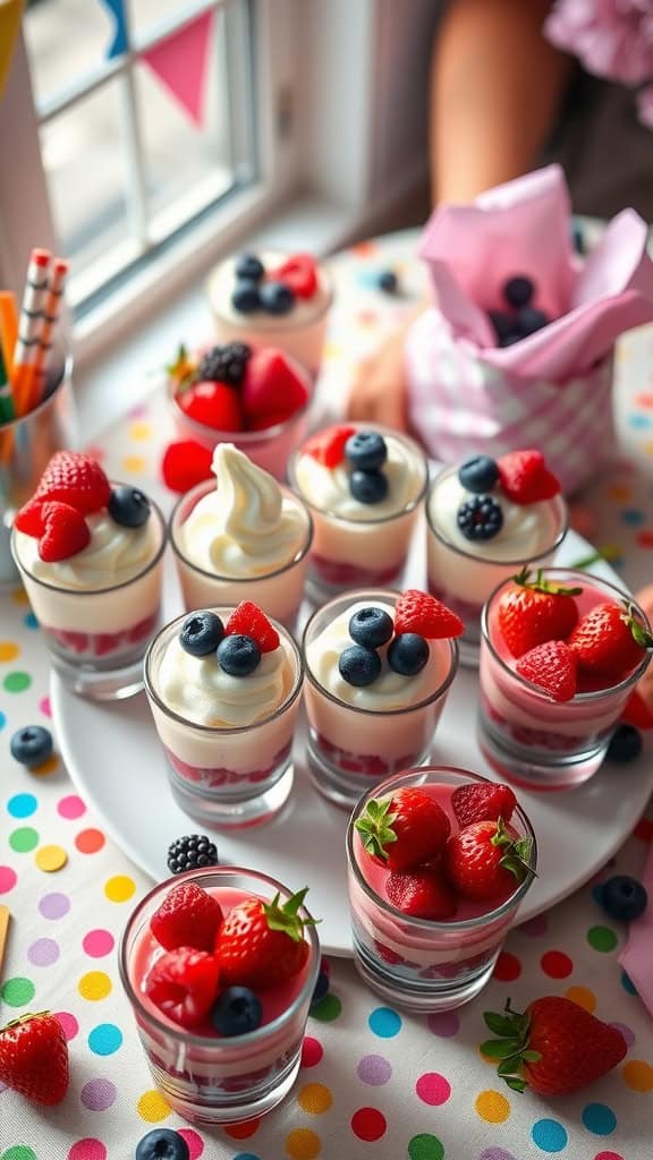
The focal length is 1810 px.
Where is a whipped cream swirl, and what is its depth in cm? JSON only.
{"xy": [243, 521], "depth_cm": 68.9}
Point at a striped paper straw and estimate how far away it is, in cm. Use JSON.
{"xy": [30, 327], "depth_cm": 72.0}
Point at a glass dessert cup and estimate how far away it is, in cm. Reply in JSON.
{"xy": [208, 1057], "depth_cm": 56.1}
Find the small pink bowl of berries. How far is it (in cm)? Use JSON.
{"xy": [242, 400], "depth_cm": 76.5}
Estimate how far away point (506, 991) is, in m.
0.64
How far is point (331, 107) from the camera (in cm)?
97.5
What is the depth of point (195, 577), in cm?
69.1
